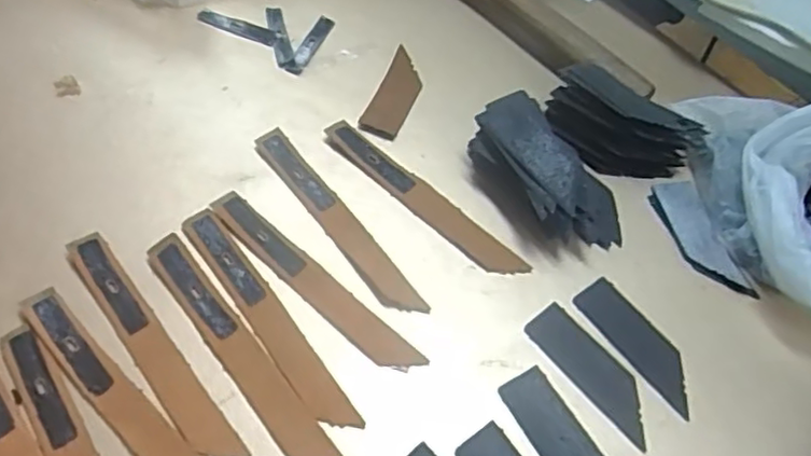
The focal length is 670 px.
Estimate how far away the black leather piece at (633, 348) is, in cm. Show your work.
Endpoints: (573, 299), (689, 415)
Real span ≈ 7.4 cm
Span in pixels = sqrt((689 - 573)^2 + (415 - 299)^2) = 164 px
Distance from the camera = focal length * real span / span in pixels = 670 * 7.4 / 164 = 30.2 cm
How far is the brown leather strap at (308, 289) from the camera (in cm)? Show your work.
Endpoints: (216, 200), (407, 366)
Real span ≈ 11.9 cm
Span in pixels = sqrt((407 - 216)^2 + (366 - 200)^2) = 253 px
Distance from the camera = focal length * real span / span in pixels = 670 * 11.9 / 253 = 31.5 cm
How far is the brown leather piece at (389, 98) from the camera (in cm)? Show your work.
Endpoints: (406, 50), (363, 130)
Real span ≈ 5.3 cm
Span in pixels = sqrt((406 - 363)^2 + (130 - 50)^2) = 91 px
Distance from the camera = focal length * real span / span in pixels = 670 * 5.3 / 91 = 39.0 cm
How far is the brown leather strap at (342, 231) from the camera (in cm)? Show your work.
Endpoints: (264, 133), (410, 311)
Real span ≈ 11.5 cm
Span in pixels = sqrt((410 - 264)^2 + (311 - 133)^2) = 230 px
Distance from the camera = focal length * real span / span in pixels = 670 * 11.5 / 230 = 33.5 cm
